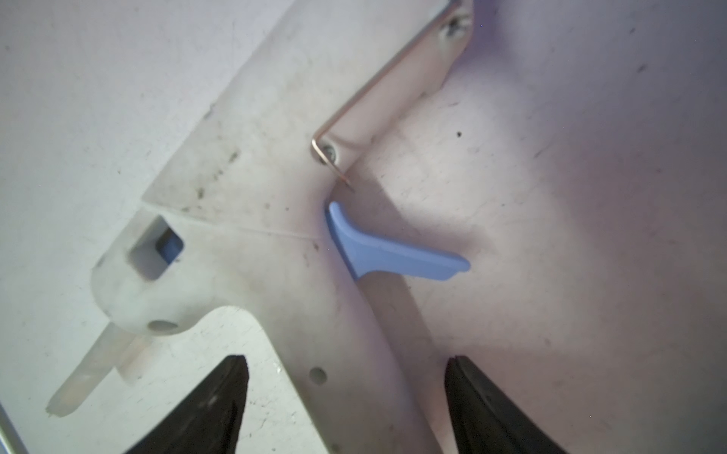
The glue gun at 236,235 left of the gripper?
Yes

